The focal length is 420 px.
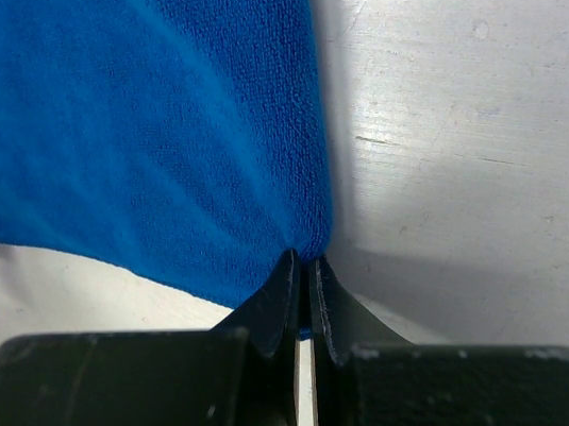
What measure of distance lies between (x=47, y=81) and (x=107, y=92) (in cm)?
4.0

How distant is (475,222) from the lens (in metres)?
0.114

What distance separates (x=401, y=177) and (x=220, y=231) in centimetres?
7.3

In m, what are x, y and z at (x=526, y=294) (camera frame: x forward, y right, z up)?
(0.114, 0.068, -0.023)

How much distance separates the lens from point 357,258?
0.142 meters

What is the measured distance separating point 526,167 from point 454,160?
0.71 inches

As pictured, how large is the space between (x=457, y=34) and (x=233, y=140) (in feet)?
0.249

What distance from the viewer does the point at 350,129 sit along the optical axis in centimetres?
12.5

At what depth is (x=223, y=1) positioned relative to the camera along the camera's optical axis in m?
0.125

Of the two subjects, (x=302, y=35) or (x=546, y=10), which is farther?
(x=302, y=35)

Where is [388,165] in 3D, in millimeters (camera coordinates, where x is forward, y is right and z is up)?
(123, 31, 14)

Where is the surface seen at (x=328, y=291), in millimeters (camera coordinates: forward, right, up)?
(103, 11, -19)

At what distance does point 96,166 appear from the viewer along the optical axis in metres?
0.190

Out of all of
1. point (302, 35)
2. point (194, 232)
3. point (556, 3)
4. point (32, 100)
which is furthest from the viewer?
point (32, 100)

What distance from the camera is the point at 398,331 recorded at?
14.4 cm

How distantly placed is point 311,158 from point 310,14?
41 mm

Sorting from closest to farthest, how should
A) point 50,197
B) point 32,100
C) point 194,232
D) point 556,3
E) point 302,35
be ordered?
point 556,3
point 302,35
point 194,232
point 32,100
point 50,197

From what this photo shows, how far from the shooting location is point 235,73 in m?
0.131

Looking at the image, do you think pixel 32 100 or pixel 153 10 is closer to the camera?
pixel 153 10

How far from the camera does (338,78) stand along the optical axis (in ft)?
0.397

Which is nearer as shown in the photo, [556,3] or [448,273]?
[556,3]

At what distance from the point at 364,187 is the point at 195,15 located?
0.075 metres

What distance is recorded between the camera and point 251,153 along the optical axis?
13.8cm
